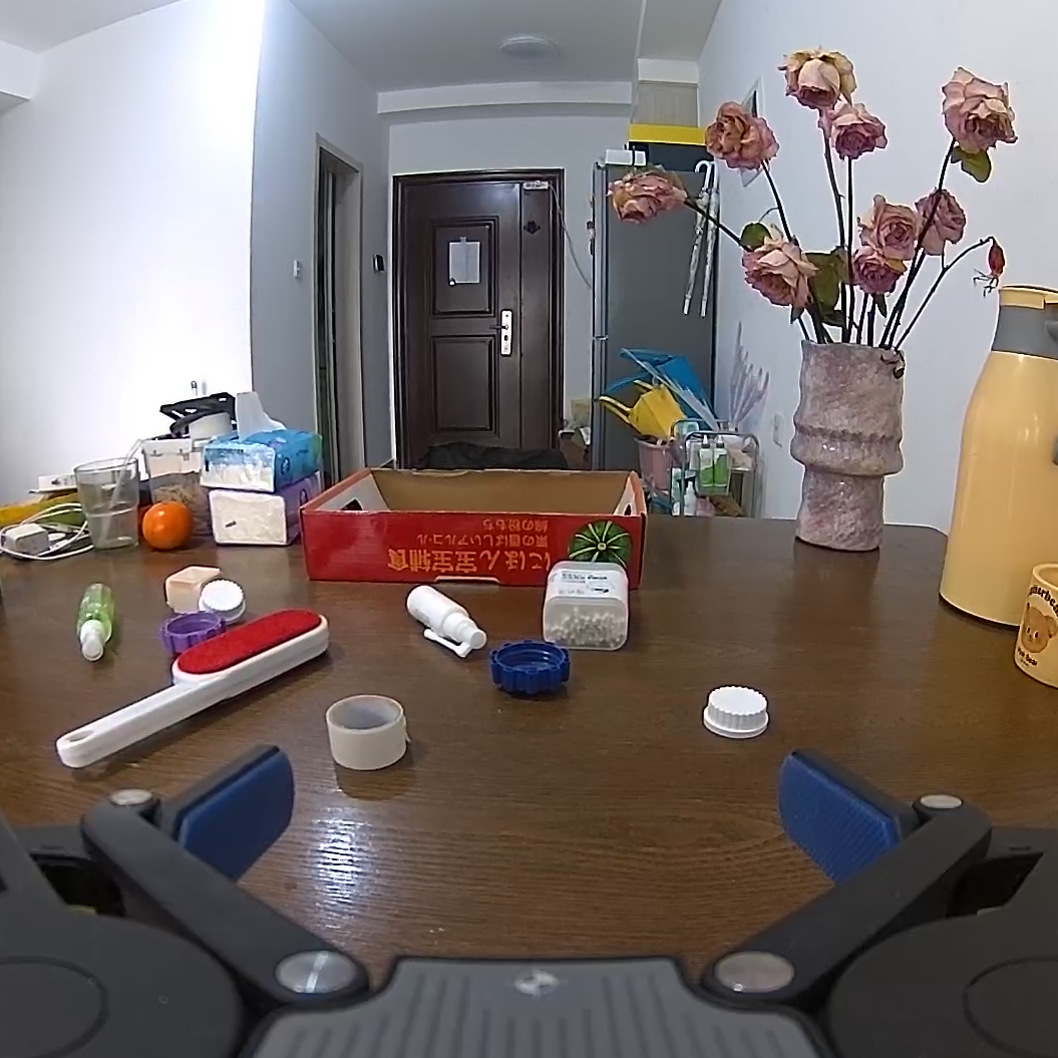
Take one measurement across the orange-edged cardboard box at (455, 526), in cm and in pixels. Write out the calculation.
Physical span ~ 32.2 cm
Endpoints: (302, 524), (643, 529)
Span in pixels = sqrt((643 - 302)**2 + (529 - 524)**2) = 341 px
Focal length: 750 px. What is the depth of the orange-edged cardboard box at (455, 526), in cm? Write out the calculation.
Distance = focal length * physical span / span in pixels = 750 * 32.2 / 341 = 70.8 cm
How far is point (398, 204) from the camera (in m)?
4.672
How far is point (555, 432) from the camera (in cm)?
513.4
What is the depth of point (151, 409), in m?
2.964
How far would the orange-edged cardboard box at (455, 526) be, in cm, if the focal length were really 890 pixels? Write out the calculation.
Distance = focal length * physical span / span in pixels = 890 * 32.2 / 341 = 84.0 cm
